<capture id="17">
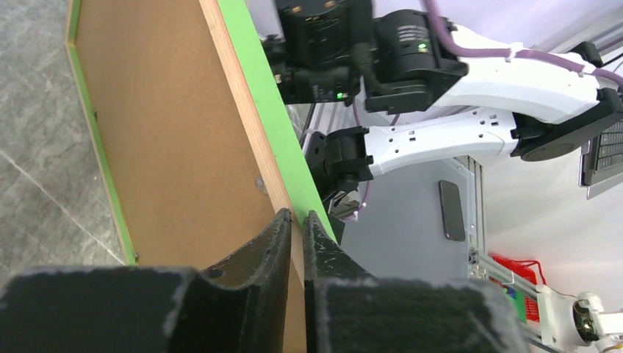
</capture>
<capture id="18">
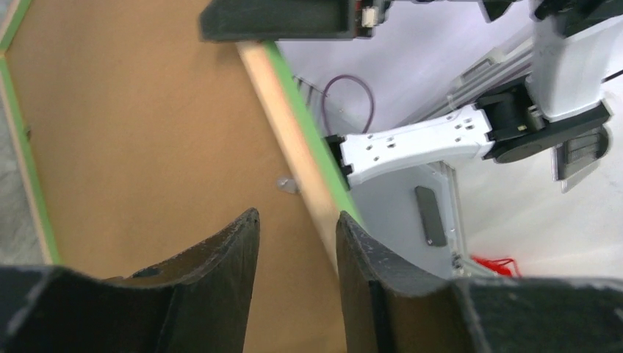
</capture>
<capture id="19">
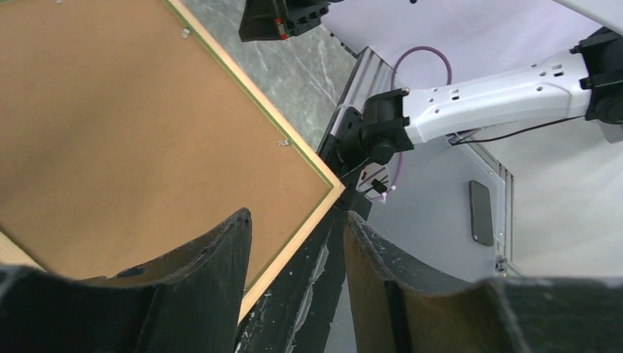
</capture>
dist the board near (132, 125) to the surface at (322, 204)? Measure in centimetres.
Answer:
26.5 cm
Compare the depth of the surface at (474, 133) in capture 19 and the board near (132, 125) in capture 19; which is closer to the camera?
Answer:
The board near (132, 125) in capture 19
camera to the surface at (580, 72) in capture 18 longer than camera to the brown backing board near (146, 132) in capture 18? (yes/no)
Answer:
Yes
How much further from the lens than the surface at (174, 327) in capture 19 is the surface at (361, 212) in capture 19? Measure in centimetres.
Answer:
47.6 cm
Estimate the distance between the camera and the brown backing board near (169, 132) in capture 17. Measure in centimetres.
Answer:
23.8 cm
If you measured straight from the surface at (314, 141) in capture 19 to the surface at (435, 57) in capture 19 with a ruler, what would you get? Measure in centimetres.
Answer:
35.0 cm
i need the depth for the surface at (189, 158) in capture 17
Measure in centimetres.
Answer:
21.9 cm
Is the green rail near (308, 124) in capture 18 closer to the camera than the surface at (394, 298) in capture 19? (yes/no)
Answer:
No
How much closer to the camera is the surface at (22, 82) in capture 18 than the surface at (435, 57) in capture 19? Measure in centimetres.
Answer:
30.2 cm
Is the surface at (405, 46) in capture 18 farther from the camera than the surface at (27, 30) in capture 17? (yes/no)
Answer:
Yes
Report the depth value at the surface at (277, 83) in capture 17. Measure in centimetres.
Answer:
27.4 cm
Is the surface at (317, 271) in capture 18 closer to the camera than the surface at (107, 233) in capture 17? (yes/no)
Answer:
Yes
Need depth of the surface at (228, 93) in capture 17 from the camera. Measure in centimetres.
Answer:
16.7 cm
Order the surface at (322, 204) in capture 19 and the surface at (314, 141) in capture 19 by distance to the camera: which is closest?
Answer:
The surface at (322, 204) in capture 19
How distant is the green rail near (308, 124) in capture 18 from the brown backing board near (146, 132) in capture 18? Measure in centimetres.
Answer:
14.4 cm
